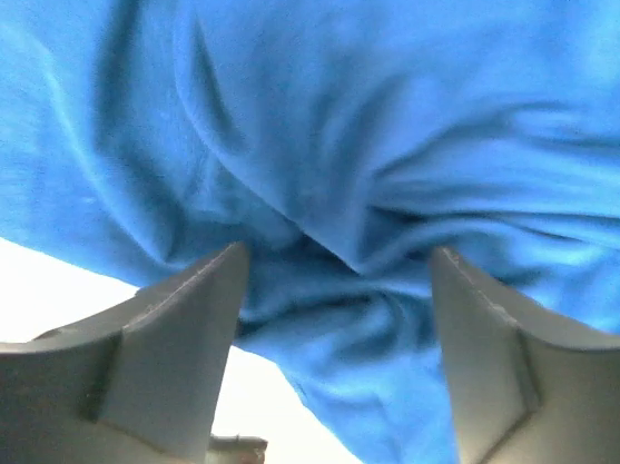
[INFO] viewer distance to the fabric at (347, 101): 17.1 centimetres.
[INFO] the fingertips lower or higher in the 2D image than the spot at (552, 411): Higher.
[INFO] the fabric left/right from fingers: 0.4 centimetres to the right.
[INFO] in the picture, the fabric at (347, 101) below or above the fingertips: Above.
